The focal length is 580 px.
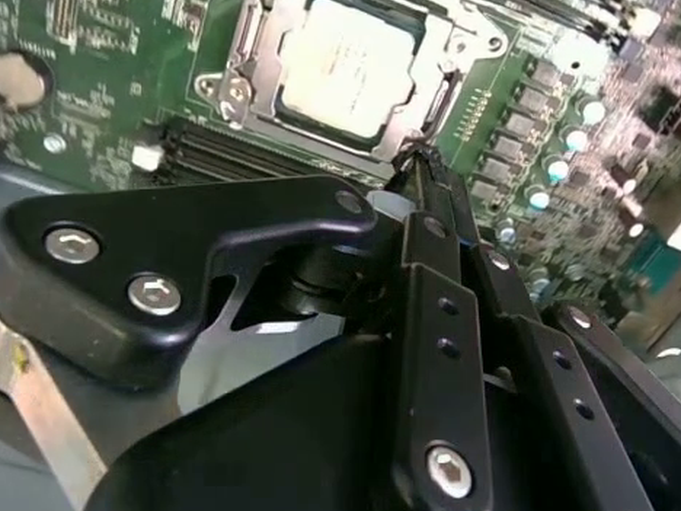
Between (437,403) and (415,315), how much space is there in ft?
0.059

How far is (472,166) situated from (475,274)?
123 millimetres

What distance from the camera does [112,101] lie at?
0.753ft

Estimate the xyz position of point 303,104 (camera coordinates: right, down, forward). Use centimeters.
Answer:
(-1.4, -5.7, 21.5)

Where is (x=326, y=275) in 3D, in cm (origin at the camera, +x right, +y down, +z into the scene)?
(-0.2, 0.4, 11.2)

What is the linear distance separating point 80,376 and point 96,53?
0.180m

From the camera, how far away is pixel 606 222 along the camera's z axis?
0.796ft

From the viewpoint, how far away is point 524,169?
231mm

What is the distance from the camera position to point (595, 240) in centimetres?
24.8

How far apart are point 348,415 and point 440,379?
0.013 m

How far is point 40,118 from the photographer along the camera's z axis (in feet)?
0.774

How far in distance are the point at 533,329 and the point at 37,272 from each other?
0.249ft

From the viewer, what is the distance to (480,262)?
12.2 cm

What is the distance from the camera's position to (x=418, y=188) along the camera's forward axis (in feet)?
0.489

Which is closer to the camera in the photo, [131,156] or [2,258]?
[2,258]

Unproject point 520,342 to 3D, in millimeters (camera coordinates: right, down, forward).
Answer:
(31, 15, 97)

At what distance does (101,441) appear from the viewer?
0.069 m

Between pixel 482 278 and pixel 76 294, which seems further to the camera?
pixel 482 278

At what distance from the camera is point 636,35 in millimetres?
183

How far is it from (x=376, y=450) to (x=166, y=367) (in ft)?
0.093

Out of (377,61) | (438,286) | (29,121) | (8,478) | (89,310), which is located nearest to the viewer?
(89,310)

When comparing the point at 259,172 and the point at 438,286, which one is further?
the point at 259,172

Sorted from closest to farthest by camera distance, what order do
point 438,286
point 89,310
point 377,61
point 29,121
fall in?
1. point 89,310
2. point 438,286
3. point 377,61
4. point 29,121
